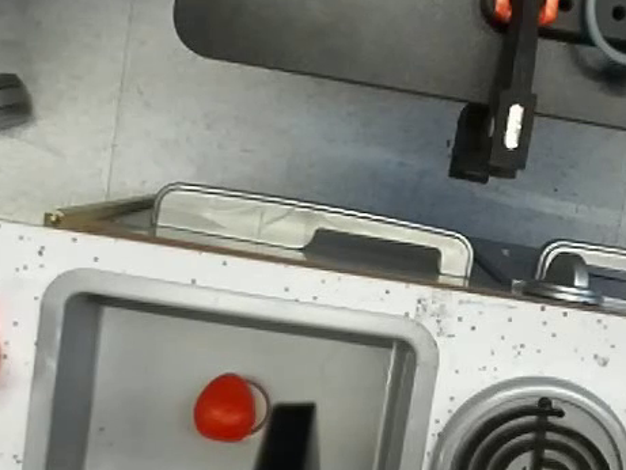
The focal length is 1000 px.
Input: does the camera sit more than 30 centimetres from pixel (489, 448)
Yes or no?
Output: Yes
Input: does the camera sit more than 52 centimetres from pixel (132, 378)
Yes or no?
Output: Yes
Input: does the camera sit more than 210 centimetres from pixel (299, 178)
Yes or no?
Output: No
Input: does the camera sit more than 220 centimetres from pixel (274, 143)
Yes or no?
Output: No
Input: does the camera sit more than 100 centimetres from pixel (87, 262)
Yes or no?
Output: No
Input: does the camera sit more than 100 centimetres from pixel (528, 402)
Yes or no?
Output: No
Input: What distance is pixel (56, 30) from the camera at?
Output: It's roughly 119.1 centimetres from the lens.
